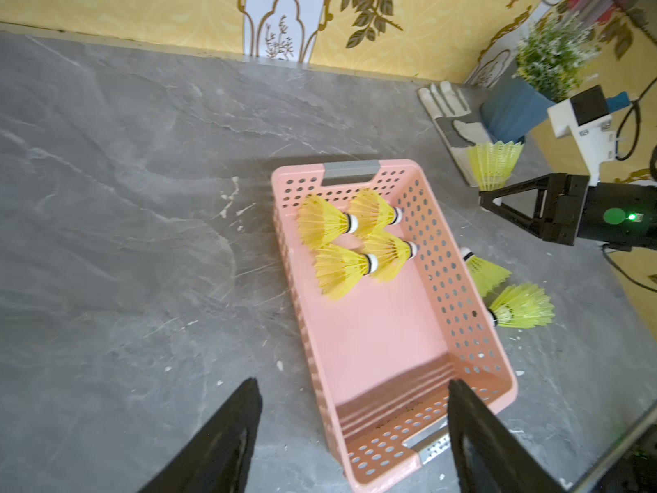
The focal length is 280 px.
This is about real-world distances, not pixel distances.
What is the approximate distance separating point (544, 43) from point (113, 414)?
2.568ft

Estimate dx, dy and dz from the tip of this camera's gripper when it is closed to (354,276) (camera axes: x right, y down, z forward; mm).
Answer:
(25, -14, 237)

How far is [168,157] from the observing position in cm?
36.3

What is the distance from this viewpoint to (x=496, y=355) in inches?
12.03

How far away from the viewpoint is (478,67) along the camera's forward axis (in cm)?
66.1

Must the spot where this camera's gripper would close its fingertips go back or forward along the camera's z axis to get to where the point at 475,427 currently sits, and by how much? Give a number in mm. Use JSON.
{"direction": "back", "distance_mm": 23}

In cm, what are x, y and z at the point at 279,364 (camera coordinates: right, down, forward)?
(-5.3, 12.0, 31.0)

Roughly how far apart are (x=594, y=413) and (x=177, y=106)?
75.9 cm

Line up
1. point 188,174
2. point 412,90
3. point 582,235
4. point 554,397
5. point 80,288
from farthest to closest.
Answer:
1. point 412,90
2. point 554,397
3. point 188,174
4. point 80,288
5. point 582,235

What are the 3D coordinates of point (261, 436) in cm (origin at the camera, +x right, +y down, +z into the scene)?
(-6.4, 17.5, 28.2)

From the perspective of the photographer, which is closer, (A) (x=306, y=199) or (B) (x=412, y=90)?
(A) (x=306, y=199)

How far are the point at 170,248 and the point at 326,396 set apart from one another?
0.746 ft

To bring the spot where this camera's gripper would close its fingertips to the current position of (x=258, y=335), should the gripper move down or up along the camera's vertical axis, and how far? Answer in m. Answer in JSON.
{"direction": "down", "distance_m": 0.044}

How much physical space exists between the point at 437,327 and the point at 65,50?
23.70 inches

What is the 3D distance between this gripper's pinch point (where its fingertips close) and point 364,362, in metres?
0.26

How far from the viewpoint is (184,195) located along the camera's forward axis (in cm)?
35.0

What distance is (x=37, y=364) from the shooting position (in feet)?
0.85

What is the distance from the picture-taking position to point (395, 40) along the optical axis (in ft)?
1.76

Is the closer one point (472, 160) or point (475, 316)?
point (472, 160)

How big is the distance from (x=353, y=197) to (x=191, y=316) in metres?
0.24

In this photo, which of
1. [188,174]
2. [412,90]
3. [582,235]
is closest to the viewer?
[582,235]

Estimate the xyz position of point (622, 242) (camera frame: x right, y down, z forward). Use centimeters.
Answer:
(26.3, -0.3, 22.5)

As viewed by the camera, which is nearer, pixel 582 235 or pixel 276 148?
pixel 582 235

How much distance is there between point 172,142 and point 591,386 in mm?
722

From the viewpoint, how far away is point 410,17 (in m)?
0.51

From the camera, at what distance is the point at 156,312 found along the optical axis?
297 millimetres

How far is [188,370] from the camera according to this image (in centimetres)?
28.6
